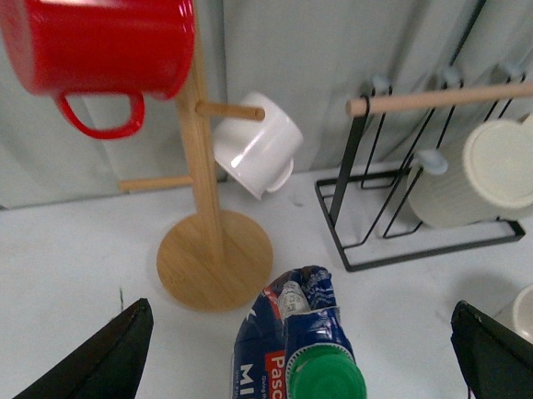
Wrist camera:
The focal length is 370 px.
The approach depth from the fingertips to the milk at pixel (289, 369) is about 1 in.
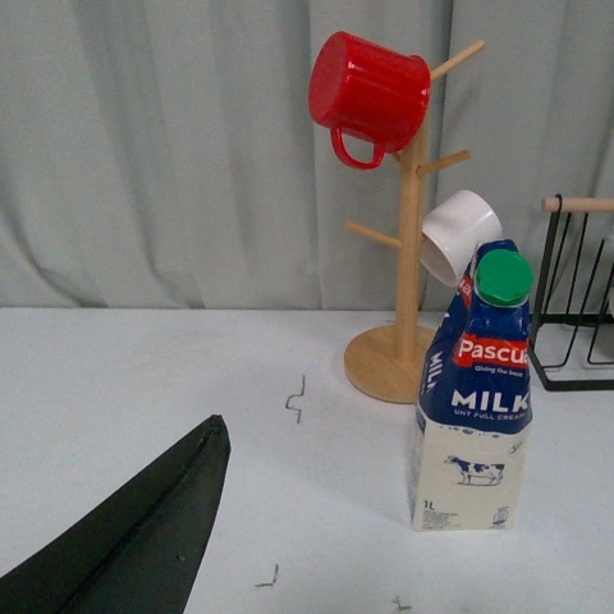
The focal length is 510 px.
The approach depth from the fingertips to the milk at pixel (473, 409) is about 6 in.
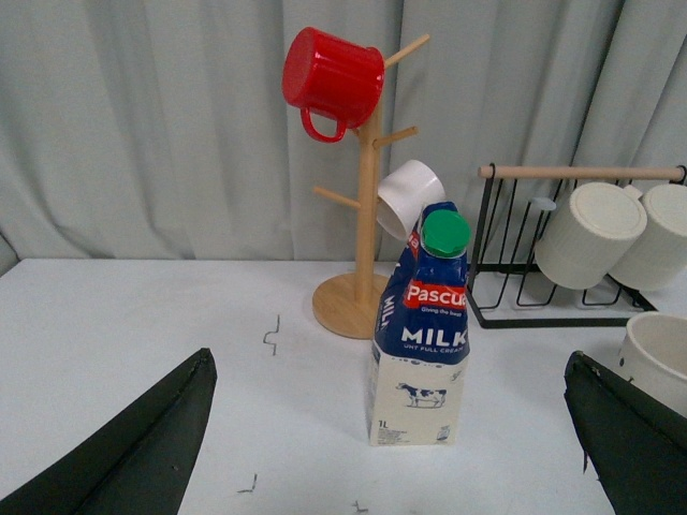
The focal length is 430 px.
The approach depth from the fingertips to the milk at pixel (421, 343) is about 6 in.
